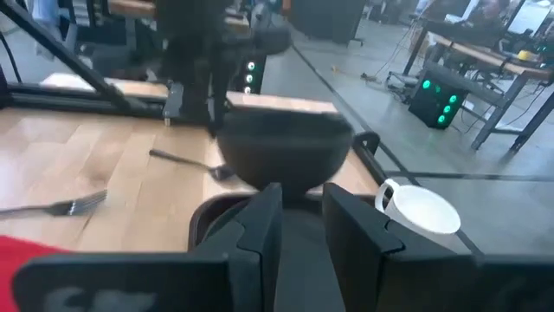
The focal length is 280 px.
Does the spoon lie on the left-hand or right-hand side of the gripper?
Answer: Left
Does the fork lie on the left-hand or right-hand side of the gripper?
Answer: Left
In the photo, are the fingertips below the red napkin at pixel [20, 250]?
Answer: No
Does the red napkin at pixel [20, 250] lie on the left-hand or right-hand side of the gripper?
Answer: Left
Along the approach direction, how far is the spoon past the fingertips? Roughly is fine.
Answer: Roughly 13 inches
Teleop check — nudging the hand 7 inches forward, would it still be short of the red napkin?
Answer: No
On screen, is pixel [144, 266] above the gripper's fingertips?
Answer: No
